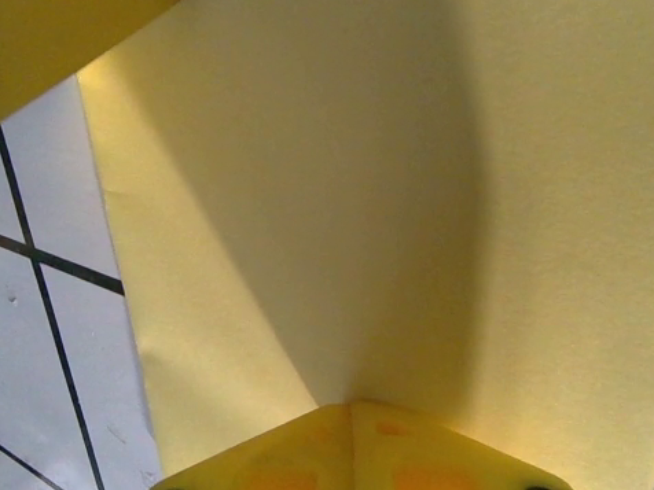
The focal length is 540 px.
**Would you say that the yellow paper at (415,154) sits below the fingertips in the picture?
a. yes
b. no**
b

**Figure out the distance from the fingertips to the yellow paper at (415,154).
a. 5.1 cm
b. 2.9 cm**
a

